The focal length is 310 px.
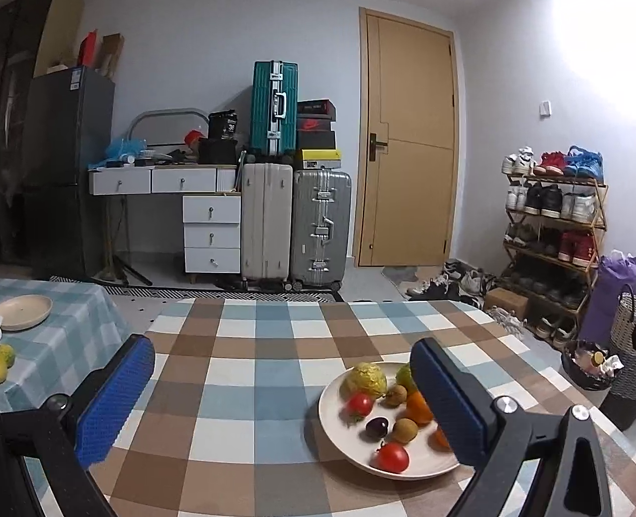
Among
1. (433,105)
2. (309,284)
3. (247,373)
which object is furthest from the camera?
(433,105)

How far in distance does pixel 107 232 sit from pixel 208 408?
1994 mm

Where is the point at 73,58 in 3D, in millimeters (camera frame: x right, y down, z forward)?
(-1960, -1661, 1502)

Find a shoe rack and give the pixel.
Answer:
(553, 245)

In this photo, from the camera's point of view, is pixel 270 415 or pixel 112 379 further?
pixel 270 415

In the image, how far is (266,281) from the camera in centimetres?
189.9

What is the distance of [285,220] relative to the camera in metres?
1.807

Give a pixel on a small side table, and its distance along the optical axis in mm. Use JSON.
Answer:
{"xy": [55, 329], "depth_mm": 519}

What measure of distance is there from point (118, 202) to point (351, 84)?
201.4 cm

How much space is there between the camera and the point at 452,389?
0.082m

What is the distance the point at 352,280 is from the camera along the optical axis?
7.286 ft

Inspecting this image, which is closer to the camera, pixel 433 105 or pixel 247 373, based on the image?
pixel 247 373

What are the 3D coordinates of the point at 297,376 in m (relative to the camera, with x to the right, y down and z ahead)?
(-0.026, 0.165, 0.408)

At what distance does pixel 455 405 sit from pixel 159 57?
2.598 m

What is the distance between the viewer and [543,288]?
4.550 ft

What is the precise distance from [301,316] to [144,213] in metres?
1.946

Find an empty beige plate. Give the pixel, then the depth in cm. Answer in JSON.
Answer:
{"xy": [22, 312], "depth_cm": 50.6}

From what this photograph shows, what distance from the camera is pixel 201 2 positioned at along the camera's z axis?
1.676 metres

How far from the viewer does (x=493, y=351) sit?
0.482 metres

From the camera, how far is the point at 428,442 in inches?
11.25
